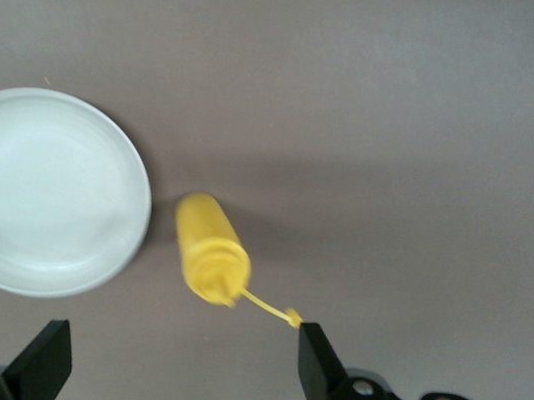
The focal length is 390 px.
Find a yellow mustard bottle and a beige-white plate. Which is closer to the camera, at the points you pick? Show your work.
Yellow mustard bottle: at (210, 248), depth ≈ 28.0 cm
Beige-white plate: at (36, 192), depth ≈ 37.7 cm
Comparison: 28.0 < 37.7
Closer to the camera: yellow mustard bottle
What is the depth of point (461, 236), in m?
0.463
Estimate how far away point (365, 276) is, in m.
0.457
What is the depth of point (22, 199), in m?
0.376
